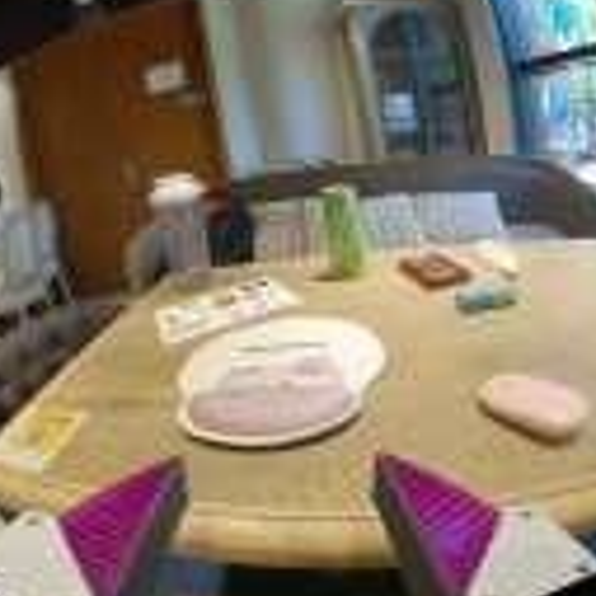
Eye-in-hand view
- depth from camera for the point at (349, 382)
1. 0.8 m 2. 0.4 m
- 2. 0.4 m
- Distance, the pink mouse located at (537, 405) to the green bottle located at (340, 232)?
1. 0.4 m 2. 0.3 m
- 1. 0.4 m
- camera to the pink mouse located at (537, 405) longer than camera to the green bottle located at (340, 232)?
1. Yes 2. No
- 2. No
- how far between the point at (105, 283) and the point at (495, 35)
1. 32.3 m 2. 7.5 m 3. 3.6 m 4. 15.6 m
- 3. 3.6 m
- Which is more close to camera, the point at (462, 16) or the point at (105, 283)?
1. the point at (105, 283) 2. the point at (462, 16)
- 2. the point at (462, 16)
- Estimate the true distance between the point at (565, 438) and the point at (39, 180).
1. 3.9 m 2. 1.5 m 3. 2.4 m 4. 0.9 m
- 1. 3.9 m
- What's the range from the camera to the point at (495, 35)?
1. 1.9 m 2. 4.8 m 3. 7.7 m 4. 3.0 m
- 1. 1.9 m
